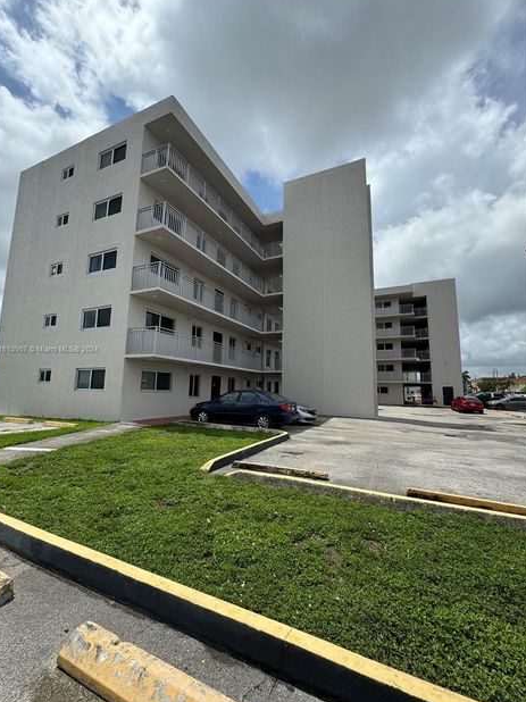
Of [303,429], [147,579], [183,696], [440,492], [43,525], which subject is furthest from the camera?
[303,429]

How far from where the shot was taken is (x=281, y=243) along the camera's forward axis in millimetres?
25365

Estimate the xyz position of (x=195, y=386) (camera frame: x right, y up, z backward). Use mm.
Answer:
(-3828, -2016, -18601)

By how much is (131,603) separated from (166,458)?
12.9ft

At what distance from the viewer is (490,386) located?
241 feet

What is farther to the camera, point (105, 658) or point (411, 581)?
point (411, 581)

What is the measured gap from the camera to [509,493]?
17.2 ft

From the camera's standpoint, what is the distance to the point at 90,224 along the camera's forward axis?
1610 centimetres

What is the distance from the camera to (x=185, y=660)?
7.34 ft

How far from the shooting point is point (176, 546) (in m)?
3.41

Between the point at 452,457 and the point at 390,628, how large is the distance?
6.91 meters

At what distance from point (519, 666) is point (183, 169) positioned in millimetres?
18735

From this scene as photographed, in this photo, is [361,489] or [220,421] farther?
[220,421]

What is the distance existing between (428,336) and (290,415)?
32.4 metres

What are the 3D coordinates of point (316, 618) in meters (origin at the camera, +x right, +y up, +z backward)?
(0.40, -1.98, -2.44)

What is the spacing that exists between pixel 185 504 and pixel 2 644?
7.18 feet

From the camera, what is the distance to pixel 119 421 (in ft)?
43.2

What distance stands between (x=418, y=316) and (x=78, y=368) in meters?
37.9

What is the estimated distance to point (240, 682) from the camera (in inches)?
81.8

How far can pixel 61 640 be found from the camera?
2417mm

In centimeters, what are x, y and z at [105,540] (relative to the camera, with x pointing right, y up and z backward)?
(-173, -206, -357)

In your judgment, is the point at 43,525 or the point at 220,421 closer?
the point at 43,525

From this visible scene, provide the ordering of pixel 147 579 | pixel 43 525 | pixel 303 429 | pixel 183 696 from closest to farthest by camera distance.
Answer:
pixel 183 696 → pixel 147 579 → pixel 43 525 → pixel 303 429
